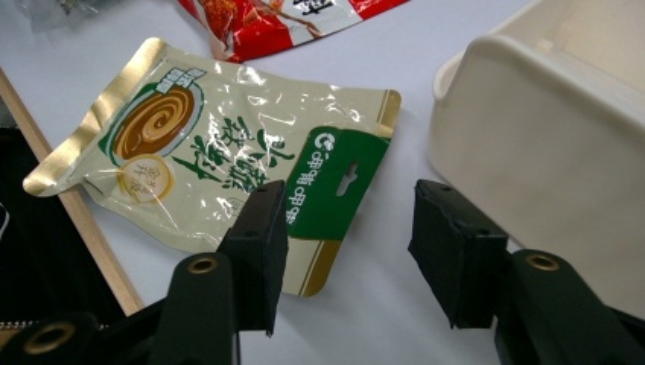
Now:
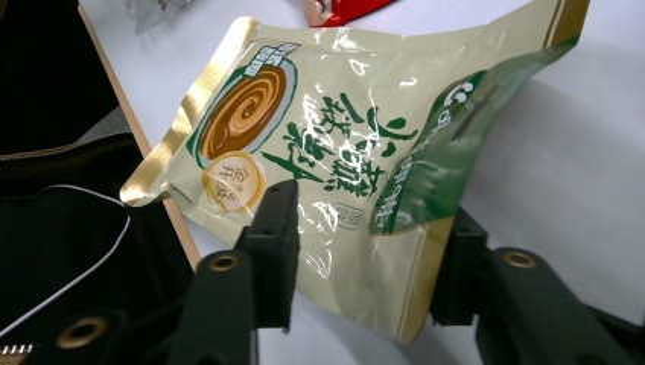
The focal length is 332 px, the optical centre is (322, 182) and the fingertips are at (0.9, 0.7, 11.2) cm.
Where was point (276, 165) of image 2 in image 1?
[184, 167]
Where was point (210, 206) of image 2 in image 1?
[123, 197]
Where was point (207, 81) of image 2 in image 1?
[118, 91]
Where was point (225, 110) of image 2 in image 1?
[138, 118]
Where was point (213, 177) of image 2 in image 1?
[128, 174]
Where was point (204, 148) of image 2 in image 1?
[118, 149]
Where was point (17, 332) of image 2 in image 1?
out of view
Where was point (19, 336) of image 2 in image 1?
out of view
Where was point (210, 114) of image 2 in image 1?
[123, 120]
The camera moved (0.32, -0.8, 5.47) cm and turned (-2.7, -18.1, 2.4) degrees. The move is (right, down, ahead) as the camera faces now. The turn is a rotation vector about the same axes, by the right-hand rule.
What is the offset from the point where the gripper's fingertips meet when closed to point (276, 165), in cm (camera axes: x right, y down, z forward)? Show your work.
In image 1: (184, 167)
Lens distortion: small
Without the rotation = (184, 167) rotated by (2.7, 18.1, -2.4) degrees = (295, 156)
Shift in x = 295 - 276 = 19 px
Pixels from centre = 295 - 322 = -27 px
Depth = (focal length · move right - pixels from centre · move ahead) / shift = (332 · 0.32 - (-27) · 5.47) / 19 = (106.24 - (-147.69)) / 19 = 253.93 / 19 = 13.4 cm
Right of the camera = (x - centre x) · depth / focal length = (276 - 322) · 13.4 / 332 = -1.9 cm
Down from the camera = (y - centre y) · depth / focal length = (165 - 182) · 13.4 / 332 = -0.7 cm
From the fingertips = (right, down, depth) - fingertips = (-1.9, -0.7, 13.4) - (0.9, 0.7, 11.2) = (-2.8, -1.4, 2.2) cm
Would closing now pinch that exact spot? no
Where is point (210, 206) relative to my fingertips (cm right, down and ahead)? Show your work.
In image 1: (123, 197)
Lens distortion: small
Without the rotation = (123, 197) rotated by (2.7, 18.1, -2.4) degrees = (247, 186)
Shift in x = 247 - 210 = 37 px
Pixels from centre = 247 - 322 = -75 px
Depth = (focal length · move right - pixels from centre · move ahead) / shift = (332 · 0.32 - (-75) · 5.47) / 37 = (106.24 - (-410.25)) / 37 = 516.49 / 37 = 14.0 cm
Right of the camera = (x - centre x) · depth / focal length = (210 - 322) · 14.0 / 332 = -4.7 cm
Down from the camera = (y - centre y) · depth / focal length = (206 - 182) · 14.0 / 332 = 1.0 cm
From the fingertips = (right, down, depth) - fingertips = (-4.7, 1.0, 14.0) - (0.9, 0.7, 11.2) = (-5.6, 0.3, 2.8) cm
Would closing now pinch that exact spot? no
